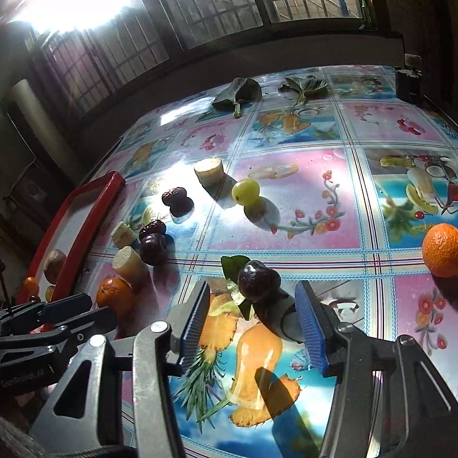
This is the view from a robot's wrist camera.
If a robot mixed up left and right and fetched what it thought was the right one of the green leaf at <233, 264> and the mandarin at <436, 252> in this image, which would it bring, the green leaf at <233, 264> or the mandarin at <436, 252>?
The green leaf
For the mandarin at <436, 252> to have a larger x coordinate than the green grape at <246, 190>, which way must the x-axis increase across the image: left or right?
Right
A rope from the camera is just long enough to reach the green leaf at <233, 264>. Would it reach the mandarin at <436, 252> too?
Yes
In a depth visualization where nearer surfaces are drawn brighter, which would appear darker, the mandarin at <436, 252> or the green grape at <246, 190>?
The green grape
